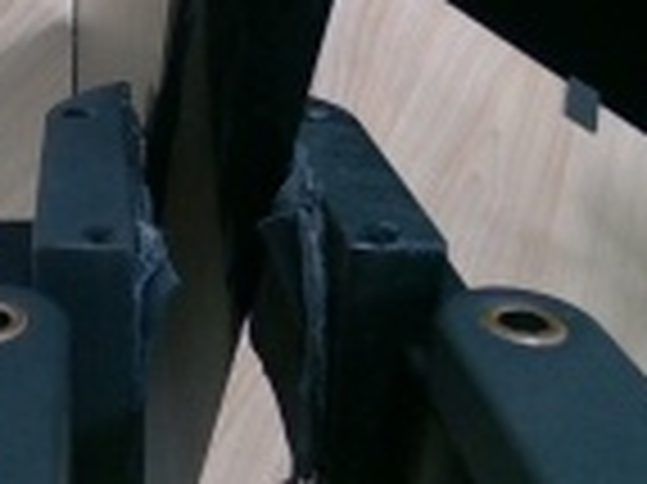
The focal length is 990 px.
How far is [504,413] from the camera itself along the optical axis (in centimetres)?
7.0

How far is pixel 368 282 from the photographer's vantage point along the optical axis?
8.2 cm

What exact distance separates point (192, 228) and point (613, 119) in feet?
1.874

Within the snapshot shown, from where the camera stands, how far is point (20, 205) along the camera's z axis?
0.341 m

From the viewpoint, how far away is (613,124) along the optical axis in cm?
62.7

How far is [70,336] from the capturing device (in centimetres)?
7.8

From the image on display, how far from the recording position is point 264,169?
8.7 cm

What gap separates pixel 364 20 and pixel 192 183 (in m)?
0.481

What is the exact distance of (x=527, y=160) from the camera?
548 millimetres

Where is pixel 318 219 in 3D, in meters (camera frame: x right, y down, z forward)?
(-0.001, -0.002, 0.088)

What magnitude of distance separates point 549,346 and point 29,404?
0.038 m

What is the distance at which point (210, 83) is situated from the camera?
0.270ft

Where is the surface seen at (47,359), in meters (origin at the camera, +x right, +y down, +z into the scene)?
(-0.019, 0.008, 0.068)

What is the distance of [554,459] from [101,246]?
0.036 meters

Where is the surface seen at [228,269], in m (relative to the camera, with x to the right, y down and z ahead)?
(-0.009, 0.002, 0.093)

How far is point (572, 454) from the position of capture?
6.7cm
